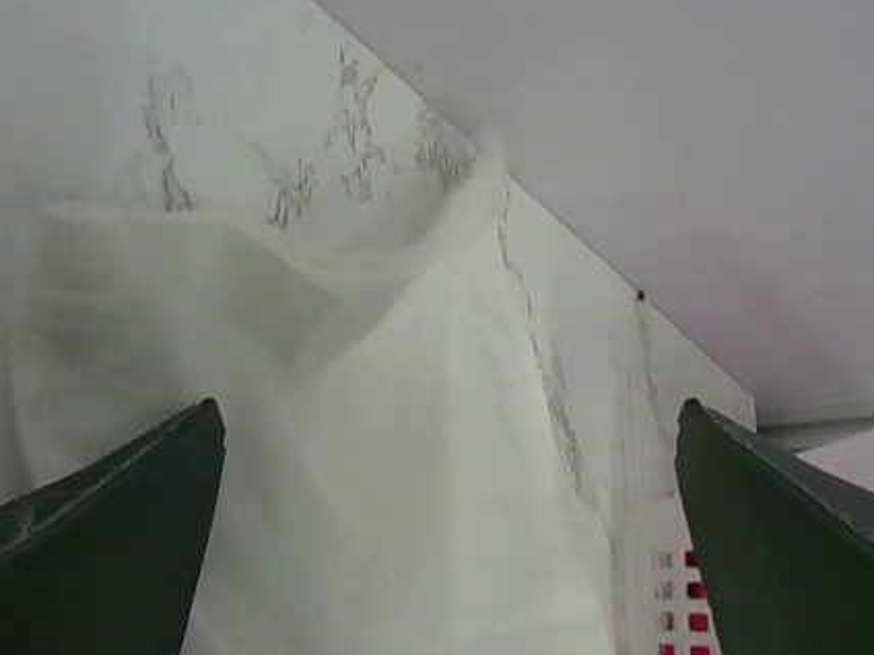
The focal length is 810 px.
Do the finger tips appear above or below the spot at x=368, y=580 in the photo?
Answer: above
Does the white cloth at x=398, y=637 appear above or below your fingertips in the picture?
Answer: below
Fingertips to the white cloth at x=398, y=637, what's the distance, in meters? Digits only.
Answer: 0.078
